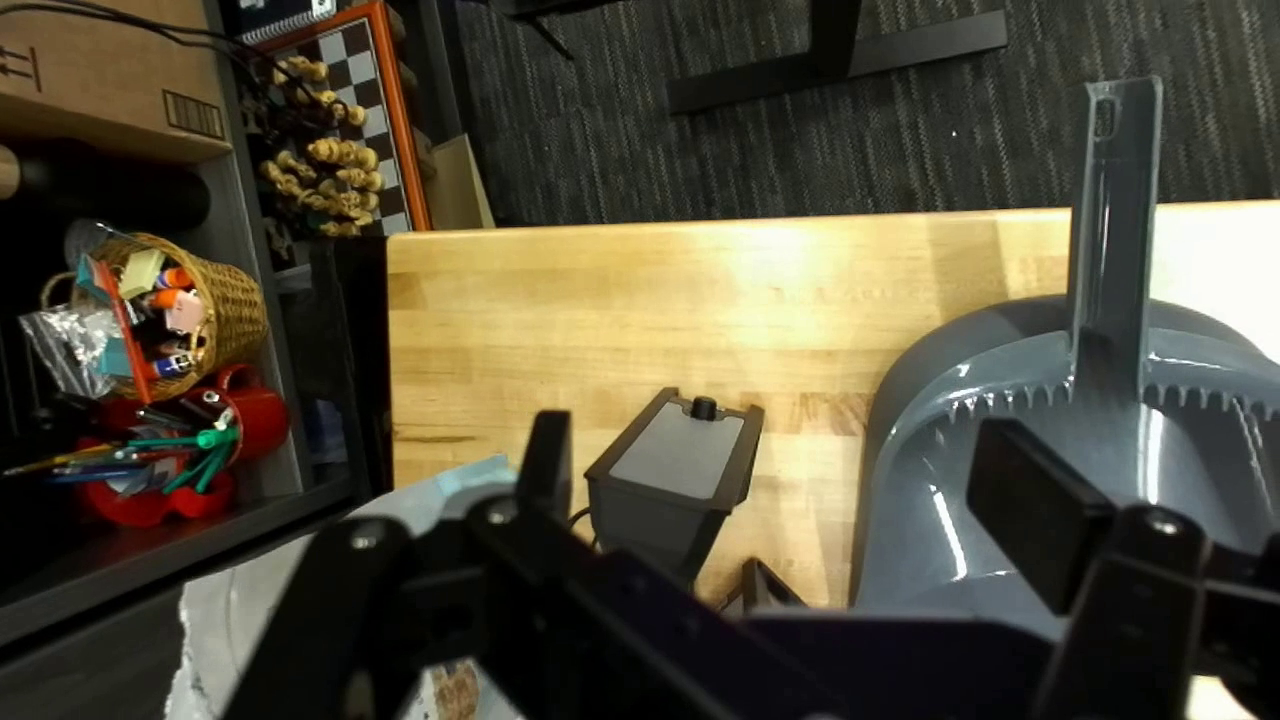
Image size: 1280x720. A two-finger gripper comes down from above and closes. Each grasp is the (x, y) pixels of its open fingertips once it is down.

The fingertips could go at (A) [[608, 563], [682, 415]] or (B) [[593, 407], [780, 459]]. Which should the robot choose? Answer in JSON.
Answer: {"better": "A", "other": "misses"}

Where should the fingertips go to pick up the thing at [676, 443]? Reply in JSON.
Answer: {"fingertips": [[580, 469], [738, 538]]}

